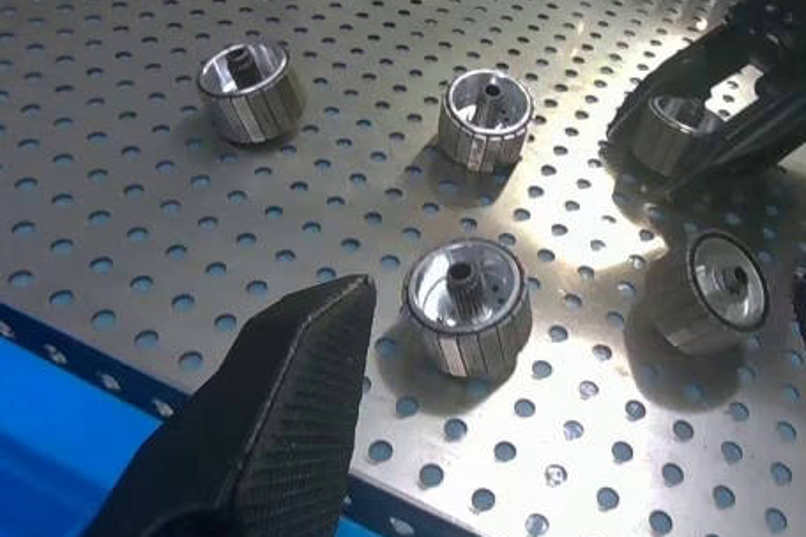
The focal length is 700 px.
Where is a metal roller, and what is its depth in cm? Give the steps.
Location: (463, 290)
Opposite edges: (467, 239), (467, 377)
Size in pixels = 377 − 239 = 138 px
True size ≈ 4.0 cm
Depth = focal length × true size ÷ size in pixels = 700 × 4.0 ÷ 138 = 20.3 cm
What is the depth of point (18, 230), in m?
0.216
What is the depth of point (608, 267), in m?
0.247
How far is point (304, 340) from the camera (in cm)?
7.8
